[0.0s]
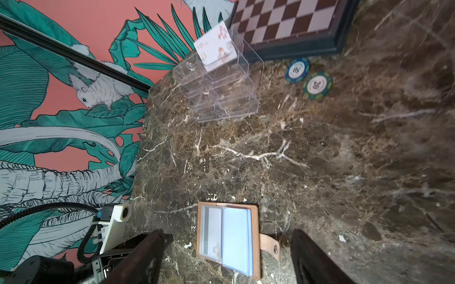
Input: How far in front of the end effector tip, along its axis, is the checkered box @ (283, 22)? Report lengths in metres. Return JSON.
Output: {"value_m": 0.264}
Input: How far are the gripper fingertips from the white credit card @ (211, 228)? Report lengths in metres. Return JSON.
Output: {"value_m": 0.262}
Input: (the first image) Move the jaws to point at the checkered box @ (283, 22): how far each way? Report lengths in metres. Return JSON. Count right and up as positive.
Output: {"right_m": 0.101, "up_m": 0.143}
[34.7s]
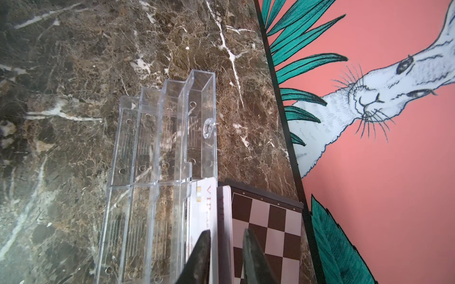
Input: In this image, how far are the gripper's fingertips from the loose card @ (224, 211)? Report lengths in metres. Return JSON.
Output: {"value_m": 0.026}
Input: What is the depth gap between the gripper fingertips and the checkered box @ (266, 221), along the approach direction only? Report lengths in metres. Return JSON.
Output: {"value_m": 0.082}
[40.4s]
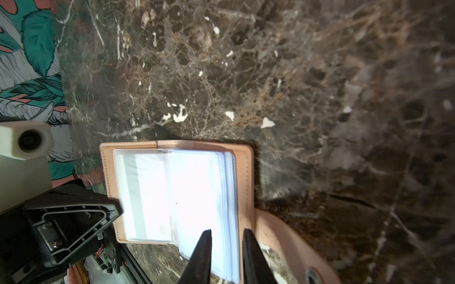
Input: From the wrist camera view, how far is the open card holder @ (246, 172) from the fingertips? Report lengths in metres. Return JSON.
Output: {"value_m": 0.040}
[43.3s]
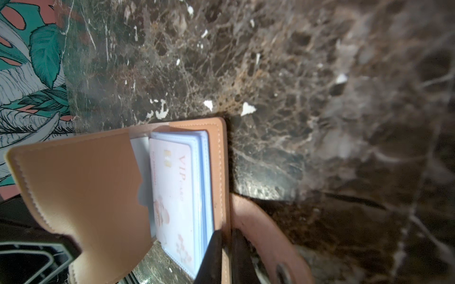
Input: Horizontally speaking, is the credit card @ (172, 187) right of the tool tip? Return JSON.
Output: {"value": false}
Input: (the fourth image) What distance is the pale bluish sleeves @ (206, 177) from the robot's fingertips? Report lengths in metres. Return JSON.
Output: {"value_m": 0.036}
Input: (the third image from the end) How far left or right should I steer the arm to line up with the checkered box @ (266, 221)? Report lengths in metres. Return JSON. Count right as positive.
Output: {"right_m": 0.054}
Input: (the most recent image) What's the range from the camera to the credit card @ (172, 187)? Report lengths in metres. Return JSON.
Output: {"value_m": 0.115}
